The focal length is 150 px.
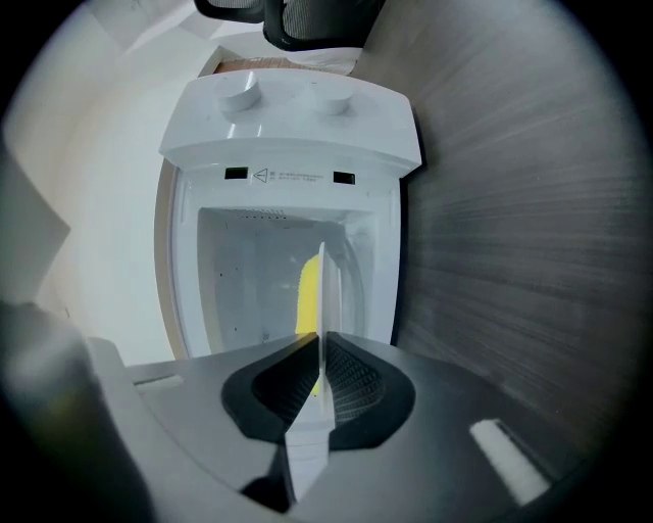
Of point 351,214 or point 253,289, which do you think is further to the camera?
point 253,289

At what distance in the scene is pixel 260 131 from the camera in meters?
0.092

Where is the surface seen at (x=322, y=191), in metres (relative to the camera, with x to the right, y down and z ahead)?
(-0.004, -0.064, 0.139)

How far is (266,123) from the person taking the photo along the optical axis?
0.300 feet

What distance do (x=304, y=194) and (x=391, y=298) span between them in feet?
0.461

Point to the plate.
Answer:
(322, 296)

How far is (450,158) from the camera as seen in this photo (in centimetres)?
10.1

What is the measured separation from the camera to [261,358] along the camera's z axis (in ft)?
0.218

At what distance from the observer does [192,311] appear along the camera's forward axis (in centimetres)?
11.9

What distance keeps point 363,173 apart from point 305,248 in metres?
0.230

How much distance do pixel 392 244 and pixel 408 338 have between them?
0.365 ft

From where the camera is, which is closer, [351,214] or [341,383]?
[341,383]

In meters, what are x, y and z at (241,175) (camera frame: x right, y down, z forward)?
(-0.079, -0.078, 0.121)

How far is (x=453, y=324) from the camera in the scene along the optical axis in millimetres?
106

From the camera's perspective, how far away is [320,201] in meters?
0.140

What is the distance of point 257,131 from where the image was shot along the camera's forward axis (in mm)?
91

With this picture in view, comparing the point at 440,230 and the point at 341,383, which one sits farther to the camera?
the point at 440,230

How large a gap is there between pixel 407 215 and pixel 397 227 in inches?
1.14
